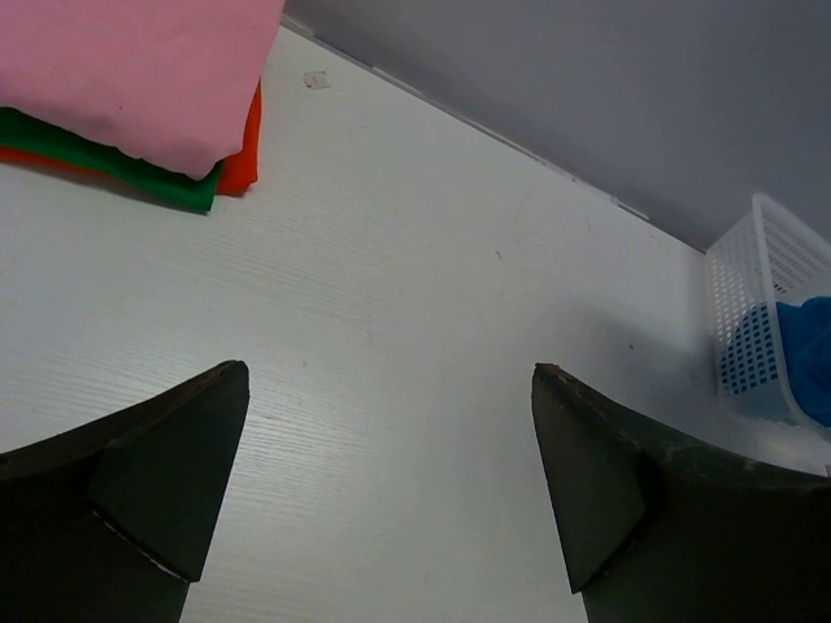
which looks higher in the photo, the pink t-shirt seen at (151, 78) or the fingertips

the pink t-shirt seen at (151, 78)

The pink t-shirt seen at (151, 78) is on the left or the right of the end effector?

left

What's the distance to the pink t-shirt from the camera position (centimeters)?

35.6cm

